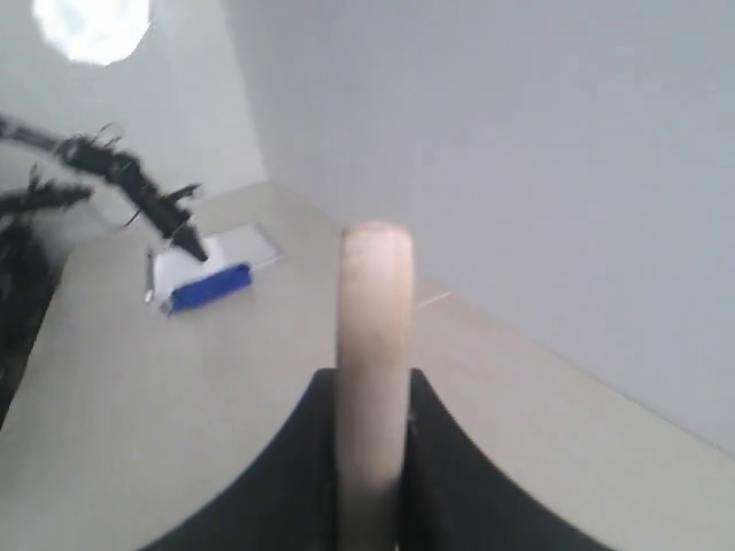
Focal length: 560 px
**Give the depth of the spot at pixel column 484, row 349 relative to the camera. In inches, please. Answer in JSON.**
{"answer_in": 29.1}

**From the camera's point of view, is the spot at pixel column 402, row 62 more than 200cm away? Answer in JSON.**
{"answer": false}

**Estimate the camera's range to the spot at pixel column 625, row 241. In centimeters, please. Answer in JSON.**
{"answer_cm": 50.5}

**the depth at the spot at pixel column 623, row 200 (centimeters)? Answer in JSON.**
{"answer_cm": 49.1}

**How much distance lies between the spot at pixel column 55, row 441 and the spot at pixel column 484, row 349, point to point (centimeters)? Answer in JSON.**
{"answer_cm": 61.0}

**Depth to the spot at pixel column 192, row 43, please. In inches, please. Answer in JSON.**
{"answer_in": 73.7}

